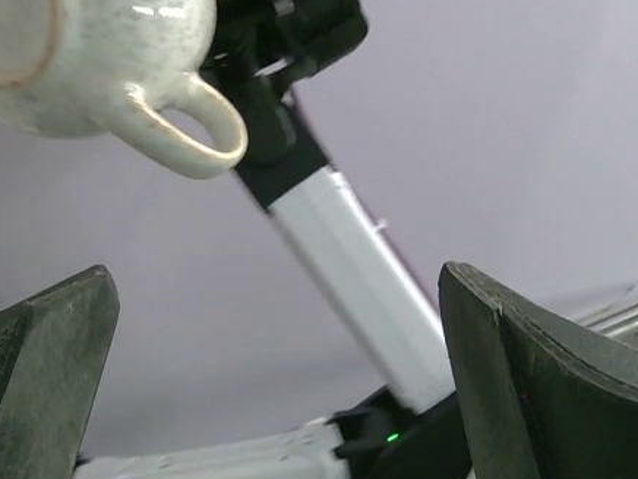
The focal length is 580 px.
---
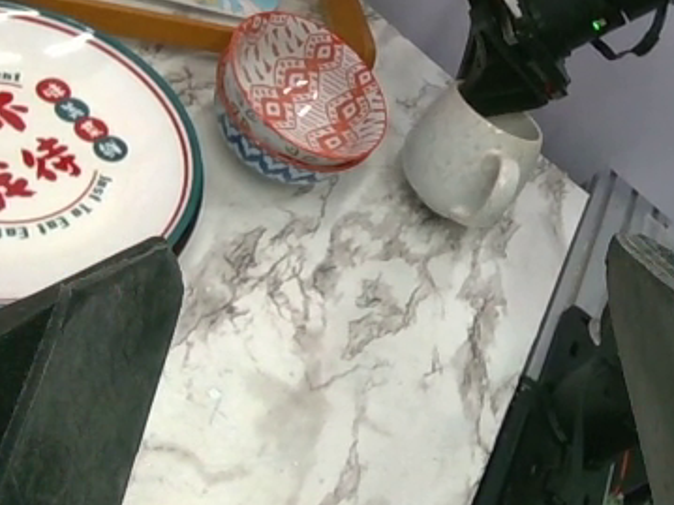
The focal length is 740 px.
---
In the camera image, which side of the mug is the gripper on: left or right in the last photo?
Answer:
left
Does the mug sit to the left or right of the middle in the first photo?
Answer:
left
